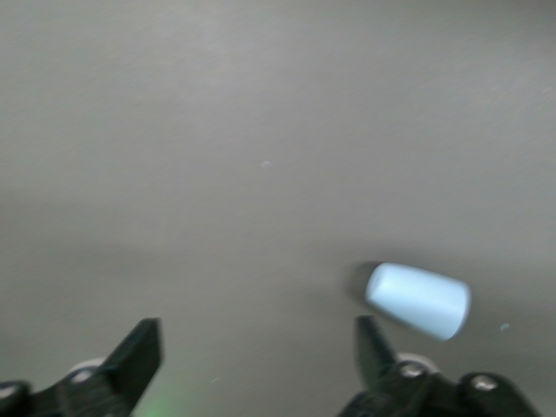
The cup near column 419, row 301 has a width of 69 mm.
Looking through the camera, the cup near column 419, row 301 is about 406 mm away.
